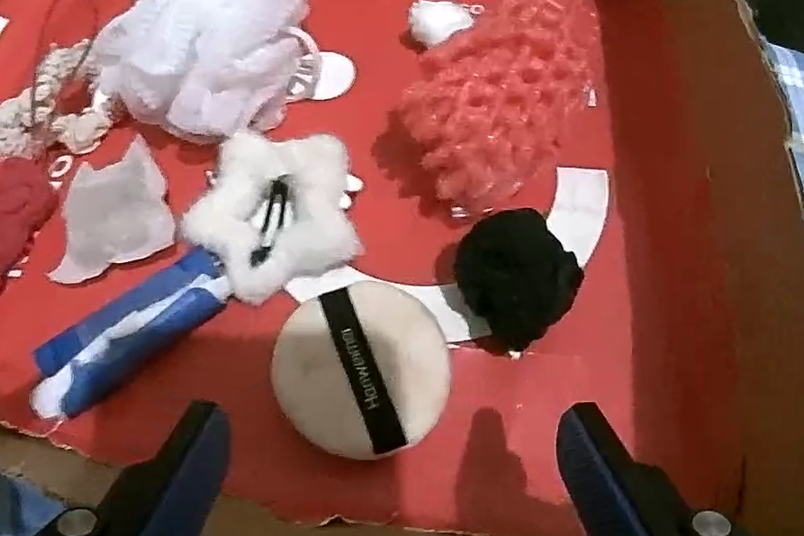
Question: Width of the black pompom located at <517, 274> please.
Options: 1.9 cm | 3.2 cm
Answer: 3.2 cm

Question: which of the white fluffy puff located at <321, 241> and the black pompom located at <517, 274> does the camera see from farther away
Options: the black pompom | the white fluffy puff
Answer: the white fluffy puff

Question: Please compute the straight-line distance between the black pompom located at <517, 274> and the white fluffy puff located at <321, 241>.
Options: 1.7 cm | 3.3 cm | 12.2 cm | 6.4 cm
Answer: 6.4 cm

